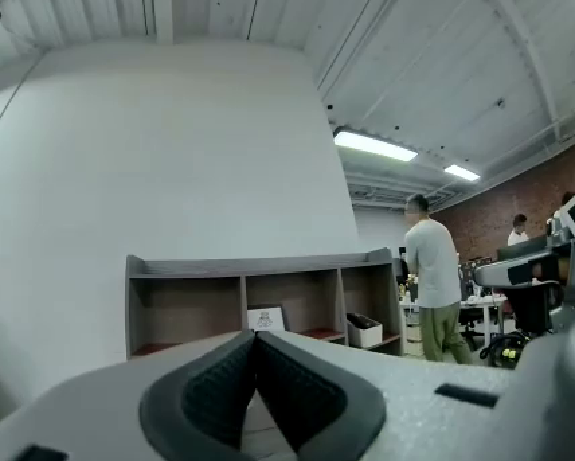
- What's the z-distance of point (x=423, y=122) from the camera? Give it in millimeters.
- The depth is 2243 mm.
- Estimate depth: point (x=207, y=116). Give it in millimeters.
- It's roughly 784 mm from the lens.
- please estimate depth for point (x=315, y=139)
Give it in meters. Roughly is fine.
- The depth is 0.97 m.
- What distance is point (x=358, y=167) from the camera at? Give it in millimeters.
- Somewhere near 3112 mm.
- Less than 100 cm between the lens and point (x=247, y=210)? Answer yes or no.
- Yes.
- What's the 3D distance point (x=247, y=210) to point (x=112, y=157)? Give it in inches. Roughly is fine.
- About 23 in apart.
